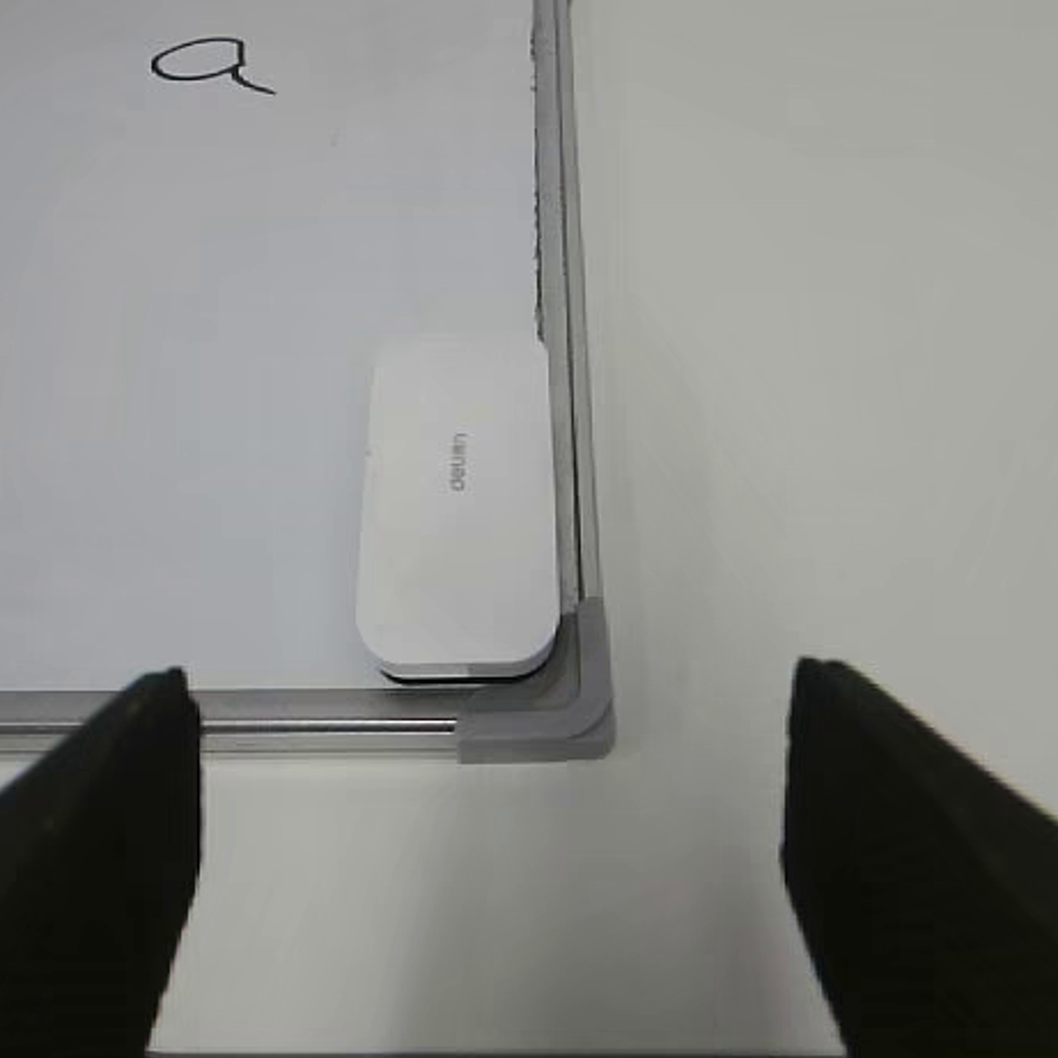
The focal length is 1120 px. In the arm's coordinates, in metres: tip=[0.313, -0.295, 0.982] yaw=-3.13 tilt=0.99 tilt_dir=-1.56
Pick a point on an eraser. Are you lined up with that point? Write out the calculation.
Eraser: at (457, 506)
Spot straight below the gripper: (484, 1027)
Gap right in the picture ≈ -0.005 m
Gap up in the picture ≈ 0.143 m
Picture right, in the arm's axes = (cos(yaw), sin(yaw)) = (cos(-3.13), sin(-3.13)) = (-1.000, -0.012)
Picture up, in the arm's axes = (-sin(yaw), cos(yaw)) = (0.012, -1.000)
Move = gap right × picture right + gap up × picture up = -0.005 × (-1.000, -0.012) + 0.143 × (0.012, -1.000) = (0.007, -0.143) m
Goal = tip + move = (0.313, -0.295) + (0.007, -0.143) = (0.320, -0.438) m
Length of the move = √(0.007² + (-0.143)²) = 0.143 m
Lined up (within 0.02 m)? 0.143 ≥ 0.02, so no
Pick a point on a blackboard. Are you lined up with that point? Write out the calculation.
Blackboard: at (549, 276)
Spot straight below the gripper: (484, 1027)
Gap right in the picture ≈ 0.030 m
Gap up in the picture ≈ 0.272 m
Picture right, in the arm's axes = (cos(yaw), sin(yaw)) = (cos(-3.13), sin(-3.13)) = (-1.000, -0.012)
Picture up, in the arm's axes = (-sin(yaw), cos(yaw)) = (0.012, -1.000)
Move = gap right × picture right + gap up × picture up = 0.030 × (-1.000, -0.012) + 0.272 × (0.012, -1.000) = (-0.027, -0.272) m
Goal = tip + move = (0.313, -0.295) + (-0.027, -0.272) = (0.286, -0.567) m
Length of the move = √((-0.027)² + (-0.272)²) = 0.273 m
Lined up (within 0.02 m)? 0.273 ≥ 0.02, so no
